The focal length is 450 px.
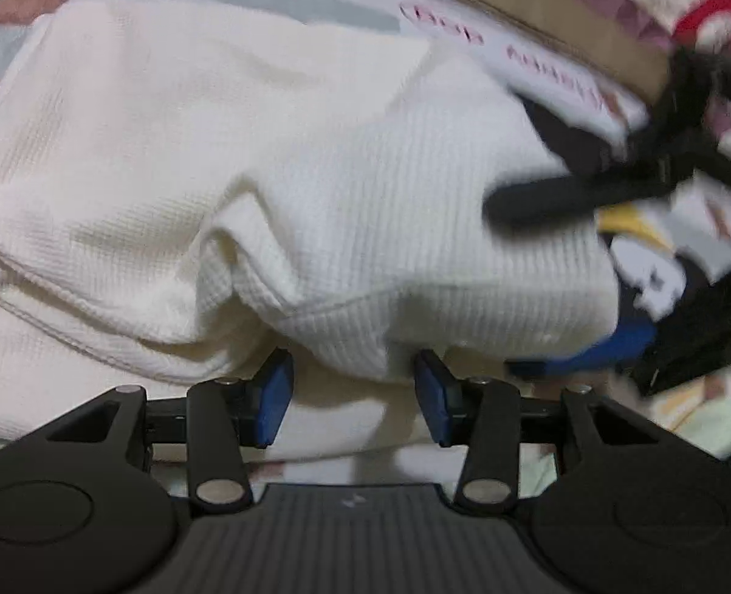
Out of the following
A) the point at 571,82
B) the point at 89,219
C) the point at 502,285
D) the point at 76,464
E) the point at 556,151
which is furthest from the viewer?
the point at 571,82

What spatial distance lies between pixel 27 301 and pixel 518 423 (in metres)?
0.171

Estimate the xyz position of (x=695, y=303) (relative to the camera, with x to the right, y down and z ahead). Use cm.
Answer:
(13.1, 0.5, 14.6)

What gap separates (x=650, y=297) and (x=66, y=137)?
40.7 cm

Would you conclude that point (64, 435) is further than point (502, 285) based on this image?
No

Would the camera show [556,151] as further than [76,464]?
Yes

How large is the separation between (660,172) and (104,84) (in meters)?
0.214

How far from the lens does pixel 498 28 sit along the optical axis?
45.3 centimetres

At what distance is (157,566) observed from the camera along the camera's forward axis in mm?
48

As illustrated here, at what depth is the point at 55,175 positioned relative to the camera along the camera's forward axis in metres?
0.145

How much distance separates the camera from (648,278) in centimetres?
33.7

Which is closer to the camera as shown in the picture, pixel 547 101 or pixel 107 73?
pixel 107 73

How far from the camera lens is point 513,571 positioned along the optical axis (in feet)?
0.162

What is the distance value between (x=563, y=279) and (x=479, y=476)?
72mm

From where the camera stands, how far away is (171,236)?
0.155 meters

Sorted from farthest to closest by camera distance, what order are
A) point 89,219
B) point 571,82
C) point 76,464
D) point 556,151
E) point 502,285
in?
point 571,82
point 556,151
point 89,219
point 502,285
point 76,464

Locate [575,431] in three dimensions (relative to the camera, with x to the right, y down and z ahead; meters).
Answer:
(0.040, 0.026, 0.078)

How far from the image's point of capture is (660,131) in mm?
98

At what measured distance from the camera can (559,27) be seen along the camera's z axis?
49.2 centimetres

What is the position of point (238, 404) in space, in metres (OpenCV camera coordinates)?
(-0.028, 0.024, 0.098)

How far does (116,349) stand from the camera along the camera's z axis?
5.80 inches

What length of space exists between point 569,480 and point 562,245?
0.248ft

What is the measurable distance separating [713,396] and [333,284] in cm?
38.6
